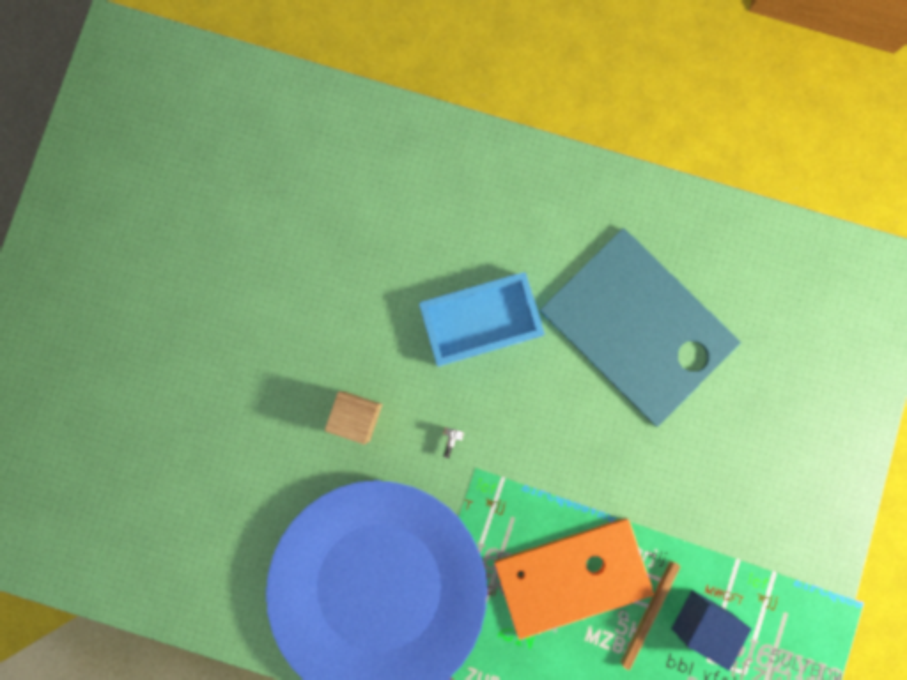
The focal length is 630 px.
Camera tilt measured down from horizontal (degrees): 86
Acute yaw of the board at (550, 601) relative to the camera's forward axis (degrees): 72
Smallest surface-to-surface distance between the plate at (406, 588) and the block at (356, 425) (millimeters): 45
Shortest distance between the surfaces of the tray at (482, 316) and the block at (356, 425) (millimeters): 82
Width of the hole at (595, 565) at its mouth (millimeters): 24
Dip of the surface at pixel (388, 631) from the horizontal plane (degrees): 0
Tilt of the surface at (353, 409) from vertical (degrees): 89
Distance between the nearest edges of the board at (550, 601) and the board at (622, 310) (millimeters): 114
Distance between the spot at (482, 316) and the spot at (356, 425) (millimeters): 200
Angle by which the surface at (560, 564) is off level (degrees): 0
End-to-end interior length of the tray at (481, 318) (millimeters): 118
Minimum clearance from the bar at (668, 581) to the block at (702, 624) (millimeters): 27
